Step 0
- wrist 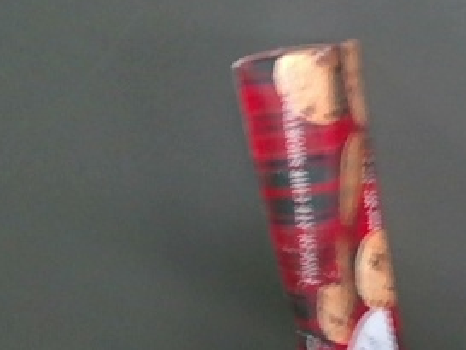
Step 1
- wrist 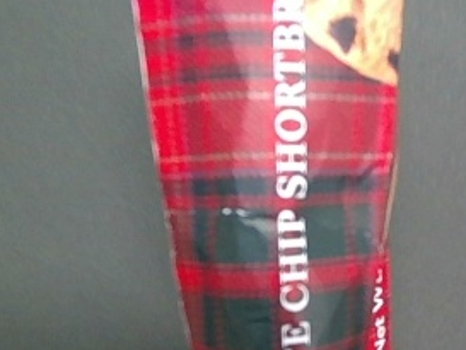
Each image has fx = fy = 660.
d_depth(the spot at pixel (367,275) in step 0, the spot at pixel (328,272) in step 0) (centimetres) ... 5.7
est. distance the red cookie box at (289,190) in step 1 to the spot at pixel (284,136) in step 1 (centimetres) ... 0.8
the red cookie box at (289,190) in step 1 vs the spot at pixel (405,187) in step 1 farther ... spot at pixel (405,187) in step 1
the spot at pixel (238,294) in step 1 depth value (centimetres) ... 9.9
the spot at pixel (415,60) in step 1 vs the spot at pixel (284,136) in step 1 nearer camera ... spot at pixel (284,136) in step 1
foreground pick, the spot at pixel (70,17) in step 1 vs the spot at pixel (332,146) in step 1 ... spot at pixel (332,146) in step 1
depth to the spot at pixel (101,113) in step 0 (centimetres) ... 41.0
